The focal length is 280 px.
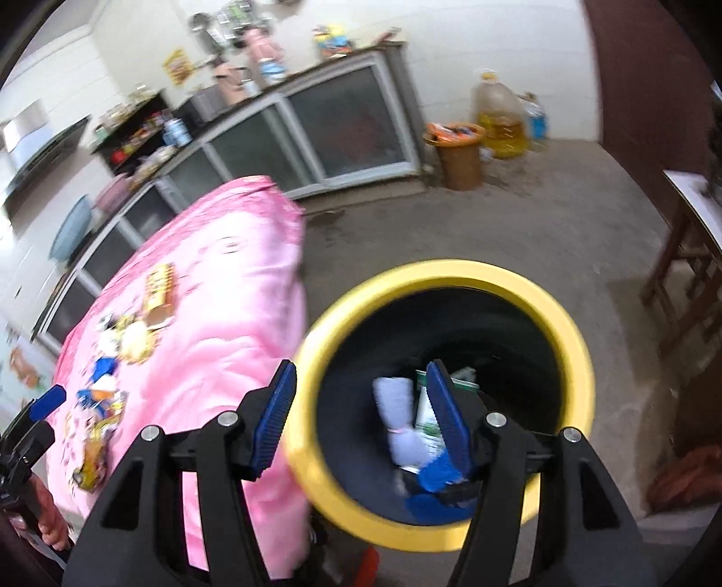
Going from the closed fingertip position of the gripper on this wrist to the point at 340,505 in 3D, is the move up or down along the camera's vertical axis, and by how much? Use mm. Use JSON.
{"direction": "down", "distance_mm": 125}

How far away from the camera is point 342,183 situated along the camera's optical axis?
1303mm

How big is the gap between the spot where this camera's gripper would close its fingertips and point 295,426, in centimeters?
14.1

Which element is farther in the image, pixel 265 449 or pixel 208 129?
pixel 208 129

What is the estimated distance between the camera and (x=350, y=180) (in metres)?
1.286

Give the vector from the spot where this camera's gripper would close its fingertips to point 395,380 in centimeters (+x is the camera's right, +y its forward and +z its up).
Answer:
(4.7, 24.8, -8.6)

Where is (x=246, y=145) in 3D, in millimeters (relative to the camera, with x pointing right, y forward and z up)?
(-607, 1223, 781)

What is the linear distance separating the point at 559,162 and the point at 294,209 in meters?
1.358

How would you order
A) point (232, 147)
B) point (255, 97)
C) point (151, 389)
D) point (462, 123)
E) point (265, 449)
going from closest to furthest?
1. point (265, 449)
2. point (151, 389)
3. point (255, 97)
4. point (462, 123)
5. point (232, 147)

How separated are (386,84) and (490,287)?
3.328 feet

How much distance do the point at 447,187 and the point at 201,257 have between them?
1.145m

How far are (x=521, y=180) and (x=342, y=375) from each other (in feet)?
4.161

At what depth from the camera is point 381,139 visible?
1.104 metres

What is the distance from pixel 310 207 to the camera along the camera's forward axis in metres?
1.492

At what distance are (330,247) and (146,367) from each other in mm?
1012

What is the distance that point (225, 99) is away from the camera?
1.360m

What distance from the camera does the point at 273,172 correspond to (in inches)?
53.10

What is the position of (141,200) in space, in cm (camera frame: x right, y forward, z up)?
(-158.6, 145.0, 67.1)

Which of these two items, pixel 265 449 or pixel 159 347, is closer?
pixel 265 449

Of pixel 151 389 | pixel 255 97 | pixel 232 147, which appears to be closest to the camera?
pixel 151 389

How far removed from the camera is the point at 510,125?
1.105 m

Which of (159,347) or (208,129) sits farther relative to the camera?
(208,129)

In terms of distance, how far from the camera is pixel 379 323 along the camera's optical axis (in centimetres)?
31.8

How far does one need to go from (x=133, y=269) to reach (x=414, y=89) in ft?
5.340

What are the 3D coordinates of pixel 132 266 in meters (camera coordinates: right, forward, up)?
(-0.707, 0.641, 0.085)

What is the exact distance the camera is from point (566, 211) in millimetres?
872

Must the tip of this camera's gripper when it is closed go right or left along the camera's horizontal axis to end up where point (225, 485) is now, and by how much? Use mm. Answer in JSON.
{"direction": "left", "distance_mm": 32}
